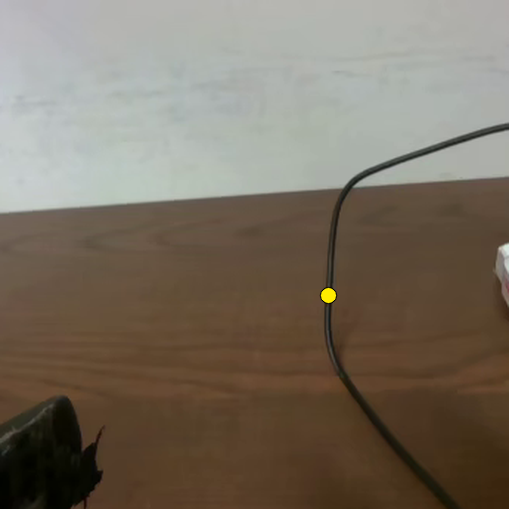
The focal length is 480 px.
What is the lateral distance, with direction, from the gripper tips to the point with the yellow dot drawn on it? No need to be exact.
12 mm to the right or so.
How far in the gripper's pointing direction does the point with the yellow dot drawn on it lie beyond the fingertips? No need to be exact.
Approx. 282 mm.
